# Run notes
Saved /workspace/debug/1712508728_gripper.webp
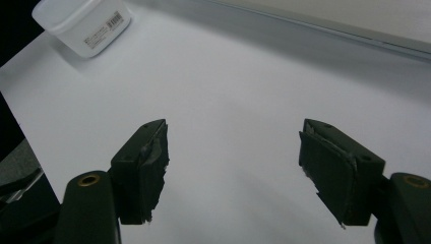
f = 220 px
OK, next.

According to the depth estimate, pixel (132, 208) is 7.1 cm from the camera.
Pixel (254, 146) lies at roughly 19.6 cm from the camera.
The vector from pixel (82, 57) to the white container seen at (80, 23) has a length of 6.9 cm.
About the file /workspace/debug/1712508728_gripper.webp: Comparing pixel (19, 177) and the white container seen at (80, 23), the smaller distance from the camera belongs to the white container seen at (80, 23).
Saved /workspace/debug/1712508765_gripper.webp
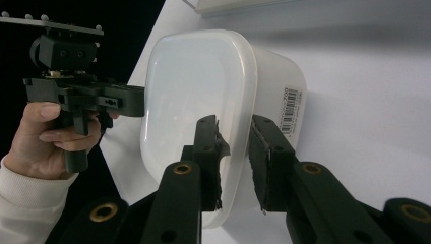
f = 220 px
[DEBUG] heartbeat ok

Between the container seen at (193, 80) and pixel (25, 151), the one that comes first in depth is the container seen at (193, 80).
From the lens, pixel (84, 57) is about 23.4 cm away.
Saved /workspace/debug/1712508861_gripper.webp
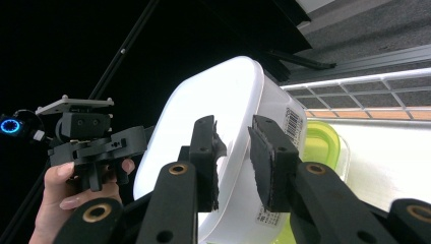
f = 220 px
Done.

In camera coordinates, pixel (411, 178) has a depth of 14.0 cm.
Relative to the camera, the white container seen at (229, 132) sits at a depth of 10.0 cm.
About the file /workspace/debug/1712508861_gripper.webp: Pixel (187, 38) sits 119.0 cm from the camera.
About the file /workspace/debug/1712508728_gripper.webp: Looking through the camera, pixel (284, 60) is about 22.9 cm away.
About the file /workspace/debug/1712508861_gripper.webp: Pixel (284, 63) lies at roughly 159.1 cm from the camera.
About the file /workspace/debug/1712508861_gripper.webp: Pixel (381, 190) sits 15.0 cm from the camera.
